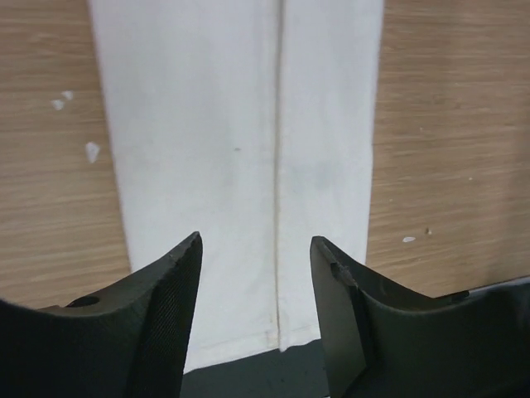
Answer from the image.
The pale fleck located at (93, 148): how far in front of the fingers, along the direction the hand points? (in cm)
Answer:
About 11.6 centimetres.
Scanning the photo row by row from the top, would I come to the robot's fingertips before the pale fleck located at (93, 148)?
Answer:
No.
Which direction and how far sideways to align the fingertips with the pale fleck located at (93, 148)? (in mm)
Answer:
134 millimetres left.
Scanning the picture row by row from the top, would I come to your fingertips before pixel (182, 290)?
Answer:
Yes.
